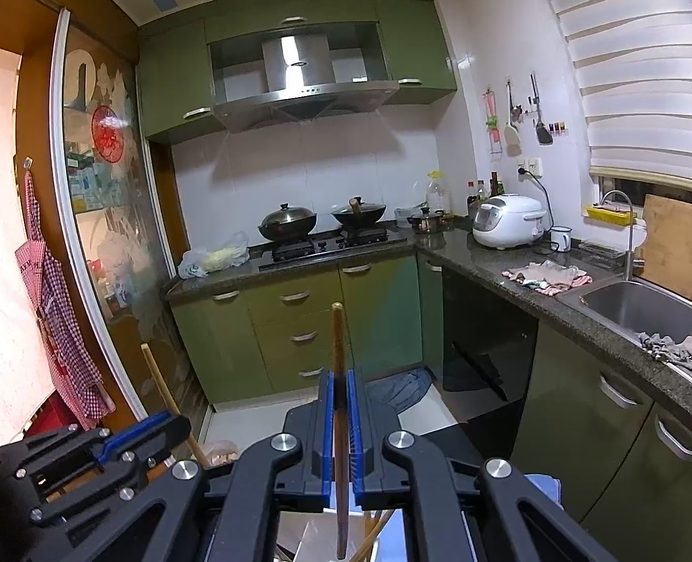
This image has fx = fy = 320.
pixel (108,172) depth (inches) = 40
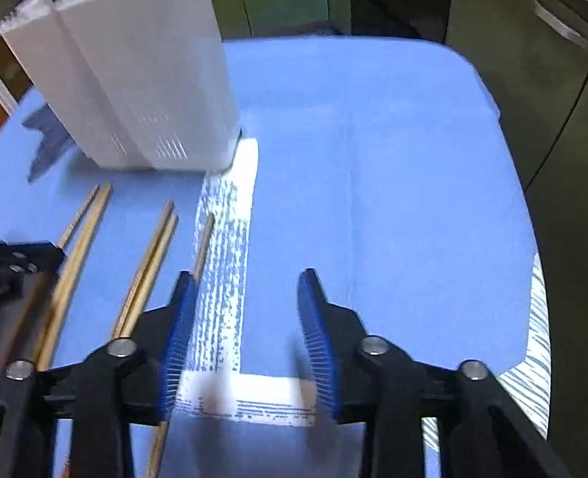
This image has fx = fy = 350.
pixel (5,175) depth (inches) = 11
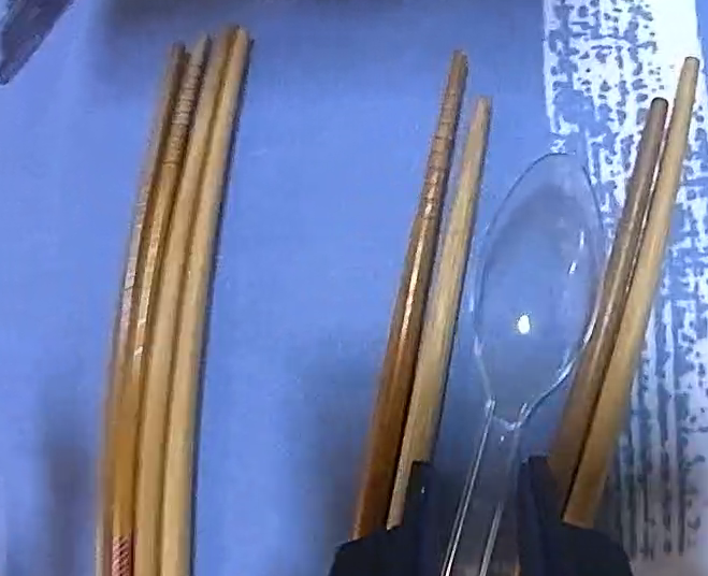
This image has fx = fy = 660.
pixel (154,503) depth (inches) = 6
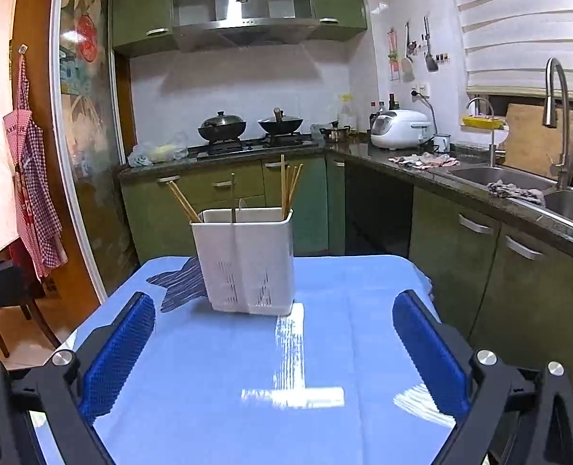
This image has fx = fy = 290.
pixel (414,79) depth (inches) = 59
